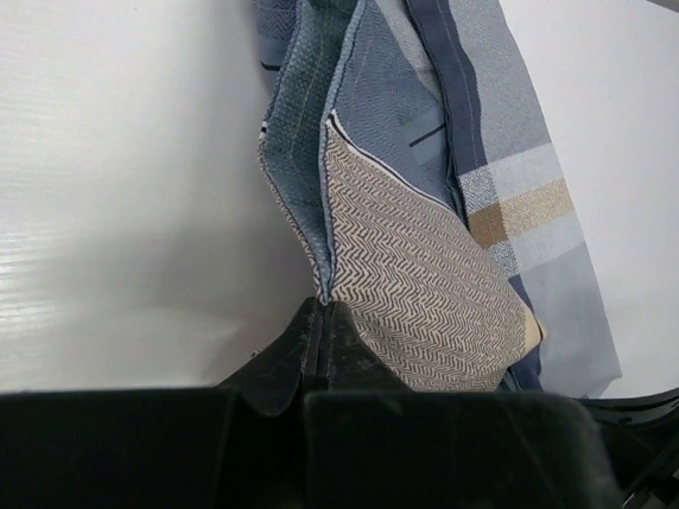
Operator: Of the surface at (x=311, y=241) and the surface at (x=310, y=10), which sits deeper in the scene?
Robot: The surface at (x=310, y=10)
Operator: Find the depth of the placemat at (x=413, y=249). (in inches) Roughly is fine.
Robot: 7 inches
Operator: Let me check the distance from the placemat at (x=413, y=249) to the surface at (x=311, y=241). (in inches) Roughly is fine.
Robot: 2 inches
